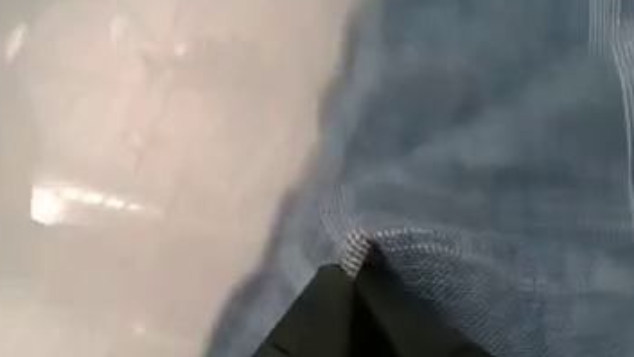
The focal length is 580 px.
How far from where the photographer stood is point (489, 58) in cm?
16.3

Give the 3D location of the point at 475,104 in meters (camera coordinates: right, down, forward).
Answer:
(0.042, -0.020, 0.159)

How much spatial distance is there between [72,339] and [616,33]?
196mm

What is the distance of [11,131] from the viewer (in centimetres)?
24.7

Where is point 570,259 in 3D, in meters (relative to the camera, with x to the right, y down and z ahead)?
(0.060, 0.019, 0.141)

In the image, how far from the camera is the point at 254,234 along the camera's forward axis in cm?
19.5

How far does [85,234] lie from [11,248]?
3.5cm

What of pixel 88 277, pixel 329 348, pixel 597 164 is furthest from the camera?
pixel 88 277

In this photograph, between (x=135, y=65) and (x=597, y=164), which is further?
(x=135, y=65)

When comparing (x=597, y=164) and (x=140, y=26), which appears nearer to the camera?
(x=597, y=164)

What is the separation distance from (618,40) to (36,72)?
22.8 centimetres

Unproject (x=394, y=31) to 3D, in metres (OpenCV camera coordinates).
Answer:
(0.022, -0.043, 0.173)

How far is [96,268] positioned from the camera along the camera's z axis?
8.21 inches

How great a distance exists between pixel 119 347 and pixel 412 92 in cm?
12.7

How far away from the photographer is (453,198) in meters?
0.147

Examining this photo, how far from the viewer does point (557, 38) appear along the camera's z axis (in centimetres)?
16.1

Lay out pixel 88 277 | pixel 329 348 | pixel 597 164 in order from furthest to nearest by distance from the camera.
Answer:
1. pixel 88 277
2. pixel 597 164
3. pixel 329 348

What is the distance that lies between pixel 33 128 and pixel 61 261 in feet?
0.215

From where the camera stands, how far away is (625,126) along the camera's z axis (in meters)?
0.150

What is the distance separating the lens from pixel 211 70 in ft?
0.741

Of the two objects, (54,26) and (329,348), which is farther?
(54,26)

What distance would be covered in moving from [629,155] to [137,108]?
0.172 metres

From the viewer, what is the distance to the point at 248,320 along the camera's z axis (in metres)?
0.176
